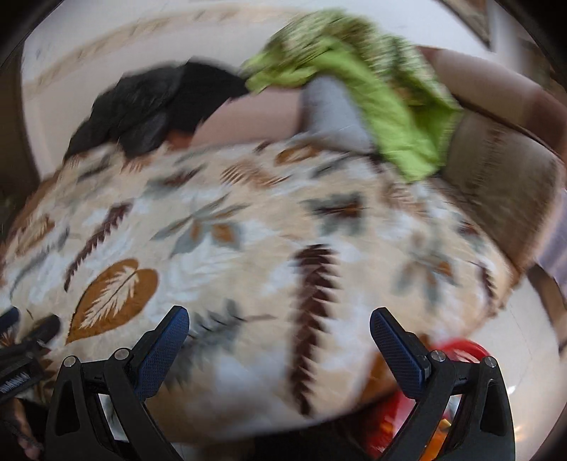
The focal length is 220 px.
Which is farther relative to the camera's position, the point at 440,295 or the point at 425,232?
the point at 425,232

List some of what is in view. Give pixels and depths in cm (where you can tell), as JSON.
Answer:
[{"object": "red trash basket", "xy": [461, 349]}, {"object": "green quilt", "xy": [372, 89], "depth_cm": 51.4}, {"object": "striped bolster", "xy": [503, 170]}, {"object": "black jacket", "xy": [152, 103], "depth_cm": 48.8}, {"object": "blanket", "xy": [248, 231], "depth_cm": 33.4}, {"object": "grey pillow", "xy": [333, 110], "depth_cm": 55.7}]

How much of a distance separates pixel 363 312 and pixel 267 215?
21.8 centimetres

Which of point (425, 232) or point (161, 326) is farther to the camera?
point (425, 232)

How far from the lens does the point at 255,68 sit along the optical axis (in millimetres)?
578

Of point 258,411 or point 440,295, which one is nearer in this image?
point 258,411

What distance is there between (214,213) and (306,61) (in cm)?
66.1

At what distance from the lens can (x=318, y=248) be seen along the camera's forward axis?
1.021 feet

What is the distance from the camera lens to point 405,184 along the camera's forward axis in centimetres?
48.7

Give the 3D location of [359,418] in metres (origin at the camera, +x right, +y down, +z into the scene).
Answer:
(0.086, 0.186, 0.168)

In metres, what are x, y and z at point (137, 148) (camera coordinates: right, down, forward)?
(-0.433, -0.296, 0.511)

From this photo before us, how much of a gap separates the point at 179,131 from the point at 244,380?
0.708 m

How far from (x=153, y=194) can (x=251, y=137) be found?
0.415m

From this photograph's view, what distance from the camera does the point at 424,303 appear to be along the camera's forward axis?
24.9 centimetres

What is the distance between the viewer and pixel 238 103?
60.1 cm

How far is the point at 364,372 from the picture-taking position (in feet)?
0.643

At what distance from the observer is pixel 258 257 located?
295 millimetres

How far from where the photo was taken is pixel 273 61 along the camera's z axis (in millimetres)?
565
